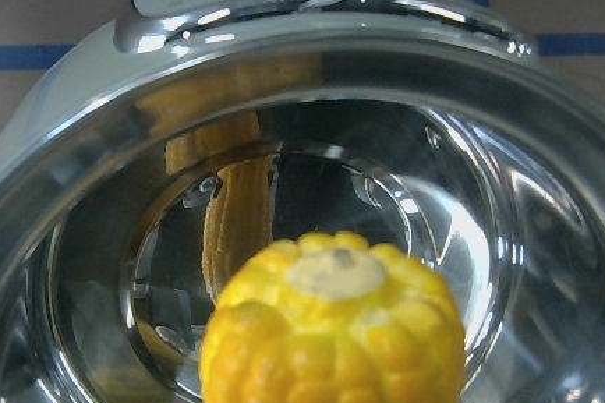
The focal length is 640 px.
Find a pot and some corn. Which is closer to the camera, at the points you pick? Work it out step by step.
Pot: at (283, 92), depth: about 15.2 cm
Corn: at (333, 364), depth: about 10.4 cm
Depths: 10.4 < 15.2
Closer to the camera: corn
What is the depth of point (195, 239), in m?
0.258
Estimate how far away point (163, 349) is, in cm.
27.6
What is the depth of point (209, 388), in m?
0.115
